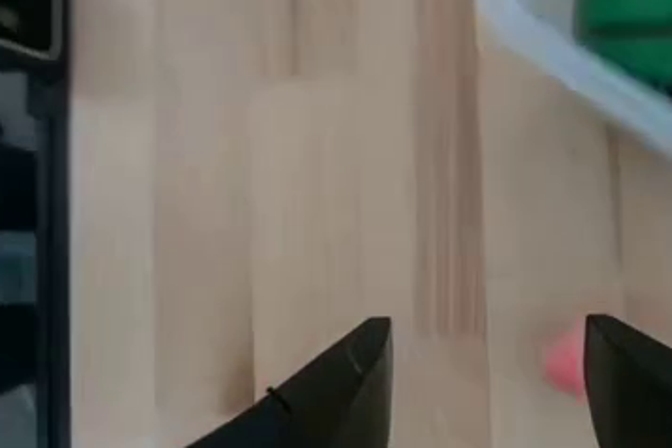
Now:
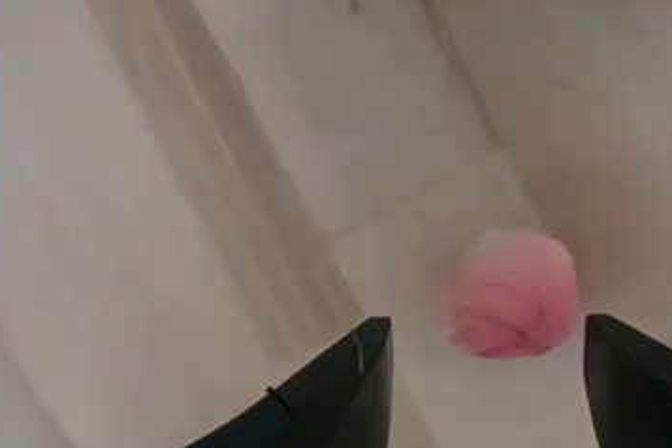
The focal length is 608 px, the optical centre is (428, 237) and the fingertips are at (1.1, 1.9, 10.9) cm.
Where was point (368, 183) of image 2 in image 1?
[528, 255]
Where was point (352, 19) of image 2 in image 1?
[566, 162]
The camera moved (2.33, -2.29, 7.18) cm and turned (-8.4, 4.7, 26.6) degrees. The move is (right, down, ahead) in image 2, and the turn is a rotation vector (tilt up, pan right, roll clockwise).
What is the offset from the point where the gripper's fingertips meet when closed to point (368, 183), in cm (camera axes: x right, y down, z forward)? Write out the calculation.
Match in image 1: (528, 255)
Lens distortion: small
Corrected for the turn = (528, 255) rotated by (8.4, -4.7, -26.6) degrees = (457, 133)
Disparity in x = 457 - 368 = 89 px
Pixels from centre = 457 - 428 = 29 px
Depth = (focal length * move right - pixels from centre * move ahead) / disparity = (608 * 2.33 - 29 * 7.18) / 89 = (1416.64 - 208.22) / 89 = 1208.42 / 89 = 13.6 cm
Right of the camera = (x - centre x) * depth / focal length = (368 - 428) * 13.6 / 608 = -1.3 cm
Down from the camera = (y - centre y) * depth / focal length = (183 - 237) * 13.6 / 608 = -1.2 cm
Offset = (right, down, depth) - fingertips = (-1.3, -1.2, 13.6) - (1.1, 1.9, 10.9) = (-2.4, -3.1, 2.7) cm
Between the fingers? no
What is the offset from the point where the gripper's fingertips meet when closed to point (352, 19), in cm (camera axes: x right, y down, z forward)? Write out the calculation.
Match in image 1: (566, 162)
Lens distortion: small
Corrected for the turn = (566, 162) rotated by (8.4, -4.7, -26.6) degrees = (450, 29)
Disparity in x = 450 - 352 = 98 px
Pixels from centre = 450 - 428 = 22 px
Depth = (focal length * move right - pixels from centre * move ahead) / disparity = (608 * 2.33 - 22 * 7.18) / 98 = (1416.64 - 157.96) / 98 = 1258.68 / 98 = 12.8 cm
Right of the camera = (x - centre x) * depth / focal length = (352 - 428) * 12.8 / 608 = -1.6 cm
Down from the camera = (y - centre y) * depth / focal length = (19 - 237) * 12.8 / 608 = -4.6 cm
Offset = (right, down, depth) - fingertips = (-1.6, -4.6, 12.8) - (1.1, 1.9, 10.9) = (-2.7, -6.5, 1.9) cm
Between the fingers? no
